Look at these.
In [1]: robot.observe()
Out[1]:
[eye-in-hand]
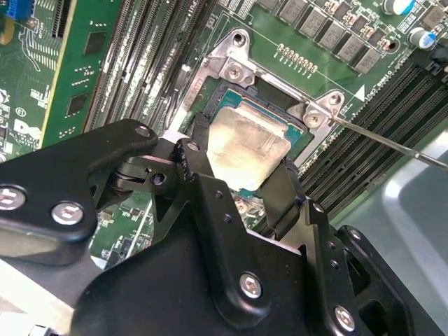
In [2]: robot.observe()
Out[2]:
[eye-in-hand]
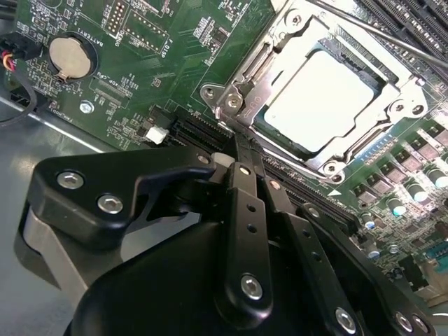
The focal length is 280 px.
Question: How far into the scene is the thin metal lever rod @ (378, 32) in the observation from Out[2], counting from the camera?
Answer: Maybe 12.3 centimeters.

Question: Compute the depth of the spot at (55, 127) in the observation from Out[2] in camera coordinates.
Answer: That's 15.6 centimeters.

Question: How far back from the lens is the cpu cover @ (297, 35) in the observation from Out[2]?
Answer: Around 12.2 centimeters.

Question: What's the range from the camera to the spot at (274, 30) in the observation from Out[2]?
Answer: 12.2 centimeters or so.

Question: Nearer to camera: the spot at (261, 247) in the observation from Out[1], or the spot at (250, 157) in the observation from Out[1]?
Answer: Closer: the spot at (261, 247) in the observation from Out[1]

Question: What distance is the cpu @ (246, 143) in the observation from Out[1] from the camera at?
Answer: About 14.1 centimeters from the camera.

